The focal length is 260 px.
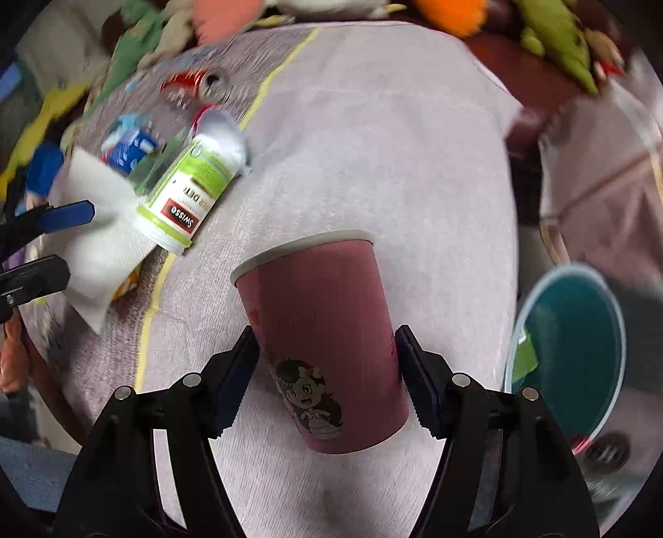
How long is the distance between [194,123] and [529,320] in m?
0.38

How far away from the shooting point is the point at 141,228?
0.465 feet

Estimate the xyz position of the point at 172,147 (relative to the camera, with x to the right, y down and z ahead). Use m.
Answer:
(-0.136, -0.105, 0.174)

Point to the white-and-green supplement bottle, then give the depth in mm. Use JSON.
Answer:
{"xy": [188, 194], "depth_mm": 158}

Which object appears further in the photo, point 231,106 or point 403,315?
point 231,106

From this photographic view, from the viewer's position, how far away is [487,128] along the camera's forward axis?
0.601 feet

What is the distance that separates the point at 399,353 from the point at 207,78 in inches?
12.96

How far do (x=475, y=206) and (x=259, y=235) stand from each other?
0.530 feet

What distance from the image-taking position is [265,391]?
5.75 inches

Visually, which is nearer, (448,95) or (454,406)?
(454,406)

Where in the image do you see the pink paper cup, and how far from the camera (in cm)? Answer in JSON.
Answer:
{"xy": [323, 331], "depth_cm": 8.5}

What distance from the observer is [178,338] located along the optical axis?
0.16 m

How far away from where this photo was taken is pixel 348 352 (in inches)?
3.36

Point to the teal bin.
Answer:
[580, 331]

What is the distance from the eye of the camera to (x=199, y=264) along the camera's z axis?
0.18 metres

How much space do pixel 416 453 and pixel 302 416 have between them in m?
0.10

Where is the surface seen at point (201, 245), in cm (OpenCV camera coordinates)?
(-10.1, -1.7, 18.5)

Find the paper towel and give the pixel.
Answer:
(99, 248)

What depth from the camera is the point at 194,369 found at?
0.510 feet

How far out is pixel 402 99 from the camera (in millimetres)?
205
